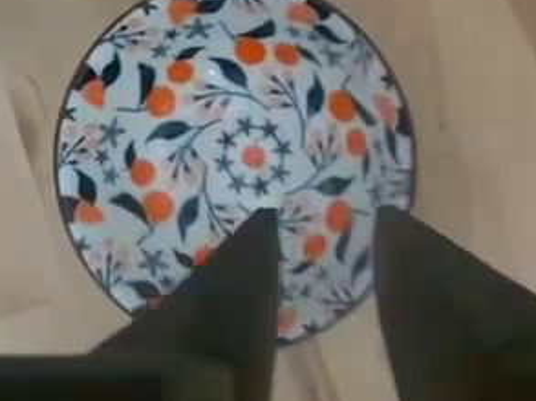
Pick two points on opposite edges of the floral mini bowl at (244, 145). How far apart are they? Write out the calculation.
Physical size ≈ 11.9 cm
Edge pixels: (57, 117), (413, 190)
Apparent size = √((413 − 57)² + (190 − 117)²) = 363 px
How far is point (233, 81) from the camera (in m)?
0.231
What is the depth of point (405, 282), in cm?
8.7
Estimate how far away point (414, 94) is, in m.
0.235
